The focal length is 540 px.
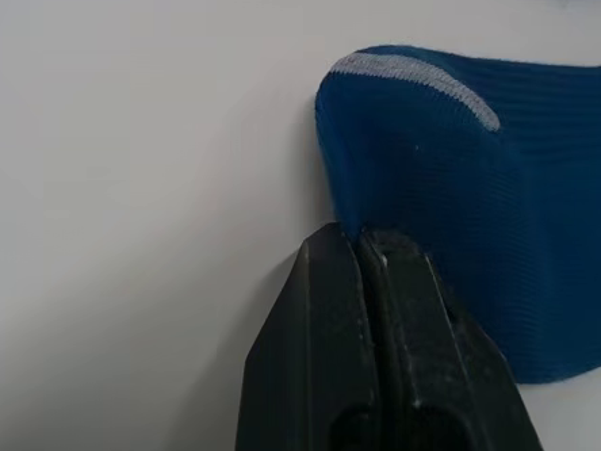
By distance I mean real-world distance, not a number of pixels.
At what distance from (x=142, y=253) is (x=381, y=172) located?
46 mm

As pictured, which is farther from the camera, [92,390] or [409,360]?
[92,390]

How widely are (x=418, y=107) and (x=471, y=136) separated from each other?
0.011m

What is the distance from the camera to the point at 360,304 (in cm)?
6.9

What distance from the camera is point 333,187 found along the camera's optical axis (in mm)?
100

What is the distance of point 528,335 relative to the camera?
0.313ft

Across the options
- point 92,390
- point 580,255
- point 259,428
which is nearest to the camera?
point 259,428

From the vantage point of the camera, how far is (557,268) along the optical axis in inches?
4.12

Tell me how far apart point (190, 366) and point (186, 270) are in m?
0.017

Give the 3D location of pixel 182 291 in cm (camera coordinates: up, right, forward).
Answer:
(-1.1, -2.1, 9.5)

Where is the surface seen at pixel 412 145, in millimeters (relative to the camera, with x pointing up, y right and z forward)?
(15, 21, 99)

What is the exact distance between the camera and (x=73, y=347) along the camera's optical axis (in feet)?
0.287

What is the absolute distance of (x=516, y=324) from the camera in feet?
0.312

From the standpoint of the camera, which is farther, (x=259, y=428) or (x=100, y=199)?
(x=100, y=199)

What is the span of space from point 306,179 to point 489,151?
0.117 ft

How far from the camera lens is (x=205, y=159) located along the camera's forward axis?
109mm

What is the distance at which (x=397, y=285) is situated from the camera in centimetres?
7.2

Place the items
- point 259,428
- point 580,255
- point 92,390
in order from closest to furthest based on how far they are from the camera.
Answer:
point 259,428, point 92,390, point 580,255

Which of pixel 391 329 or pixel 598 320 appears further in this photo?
pixel 598 320

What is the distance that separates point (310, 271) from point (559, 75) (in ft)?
0.341

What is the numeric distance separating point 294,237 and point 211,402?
3.2cm

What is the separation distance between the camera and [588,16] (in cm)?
18.1

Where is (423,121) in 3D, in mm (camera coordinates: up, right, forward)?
(19, 23, 99)
